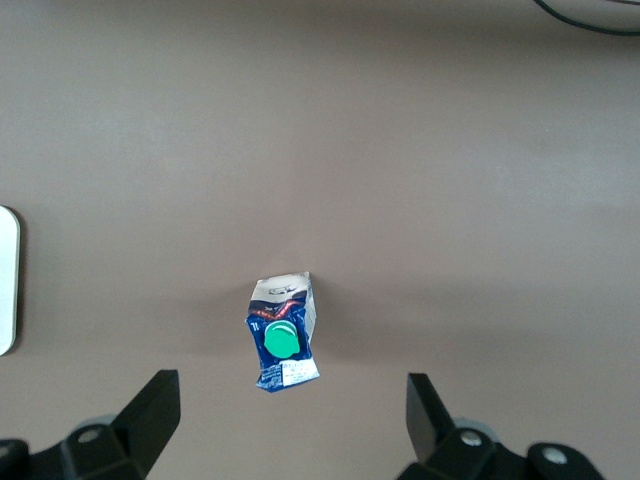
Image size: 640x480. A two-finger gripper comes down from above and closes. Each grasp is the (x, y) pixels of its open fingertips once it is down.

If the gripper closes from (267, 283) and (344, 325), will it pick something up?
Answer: No

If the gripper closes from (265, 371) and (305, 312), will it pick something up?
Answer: No

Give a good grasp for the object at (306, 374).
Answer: [[249, 348], [320, 335]]

